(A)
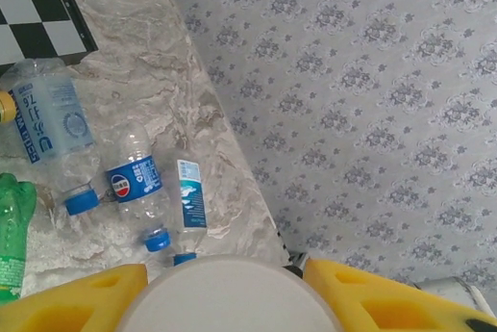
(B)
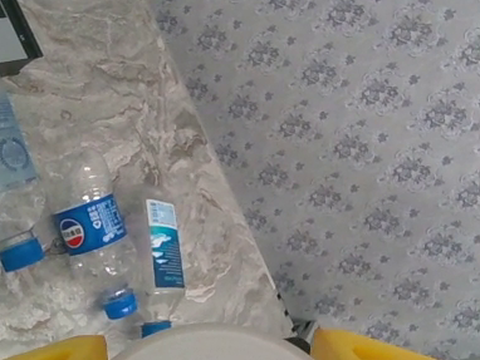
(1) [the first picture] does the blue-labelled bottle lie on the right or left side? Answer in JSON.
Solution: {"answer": "left"}
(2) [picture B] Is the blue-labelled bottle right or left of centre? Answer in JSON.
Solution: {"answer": "left"}
